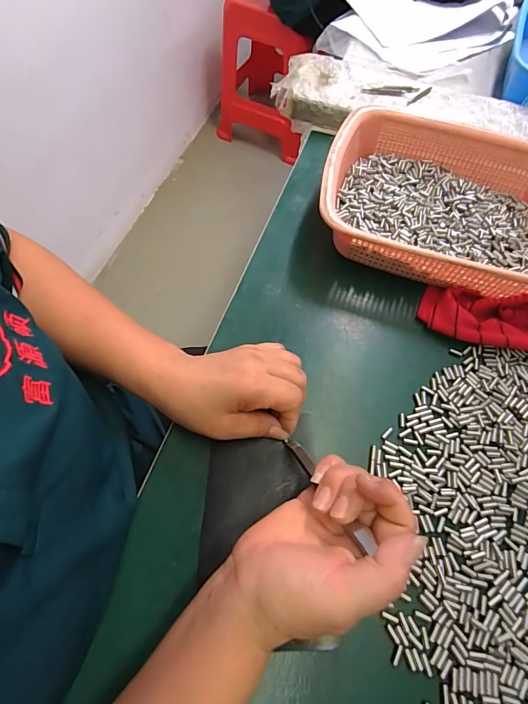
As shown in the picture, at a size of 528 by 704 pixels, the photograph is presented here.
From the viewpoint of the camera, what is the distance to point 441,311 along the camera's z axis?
0.388 metres

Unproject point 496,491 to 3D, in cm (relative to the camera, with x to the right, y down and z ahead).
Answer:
(20.8, 12.2, 32.8)

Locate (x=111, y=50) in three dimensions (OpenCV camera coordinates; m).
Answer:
(-0.382, -0.766, 0.936)

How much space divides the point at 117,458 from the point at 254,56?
162.8cm

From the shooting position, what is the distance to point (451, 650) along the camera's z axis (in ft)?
0.940

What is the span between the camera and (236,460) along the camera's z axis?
34.7 centimetres

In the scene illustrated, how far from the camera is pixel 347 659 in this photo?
0.950 feet

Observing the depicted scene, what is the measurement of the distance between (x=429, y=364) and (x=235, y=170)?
4.375ft

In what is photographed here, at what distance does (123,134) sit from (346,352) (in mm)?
1100

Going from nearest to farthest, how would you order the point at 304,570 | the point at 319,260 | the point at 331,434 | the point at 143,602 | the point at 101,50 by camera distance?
the point at 304,570
the point at 143,602
the point at 331,434
the point at 319,260
the point at 101,50

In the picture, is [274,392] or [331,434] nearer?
[274,392]

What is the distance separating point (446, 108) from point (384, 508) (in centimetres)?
55.0

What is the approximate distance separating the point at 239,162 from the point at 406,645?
157.0 cm

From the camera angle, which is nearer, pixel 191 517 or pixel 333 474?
pixel 333 474

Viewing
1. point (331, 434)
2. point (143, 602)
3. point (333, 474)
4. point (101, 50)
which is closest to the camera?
point (333, 474)

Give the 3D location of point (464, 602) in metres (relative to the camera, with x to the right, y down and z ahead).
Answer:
(0.158, 0.194, 0.296)

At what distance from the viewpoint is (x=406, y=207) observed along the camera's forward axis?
422mm

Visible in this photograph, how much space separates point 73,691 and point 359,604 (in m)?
0.203

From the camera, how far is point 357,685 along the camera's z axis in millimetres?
283

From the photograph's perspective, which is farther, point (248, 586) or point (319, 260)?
point (319, 260)

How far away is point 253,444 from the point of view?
35.1cm

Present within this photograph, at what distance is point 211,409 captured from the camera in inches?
12.08

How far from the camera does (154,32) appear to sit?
1.045 m
